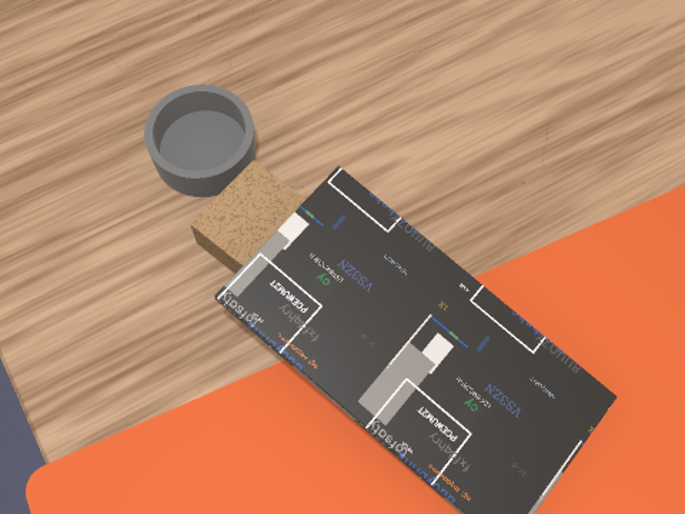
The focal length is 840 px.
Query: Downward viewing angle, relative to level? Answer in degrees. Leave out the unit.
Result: 67
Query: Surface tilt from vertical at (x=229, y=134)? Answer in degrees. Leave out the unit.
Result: 90
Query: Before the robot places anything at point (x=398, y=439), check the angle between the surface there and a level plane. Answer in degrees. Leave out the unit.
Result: 8
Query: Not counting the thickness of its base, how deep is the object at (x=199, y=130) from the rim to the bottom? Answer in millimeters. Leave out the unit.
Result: 18
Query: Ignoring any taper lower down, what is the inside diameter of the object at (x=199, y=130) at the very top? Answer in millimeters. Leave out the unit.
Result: 48
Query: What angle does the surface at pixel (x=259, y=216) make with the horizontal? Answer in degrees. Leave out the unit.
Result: 0
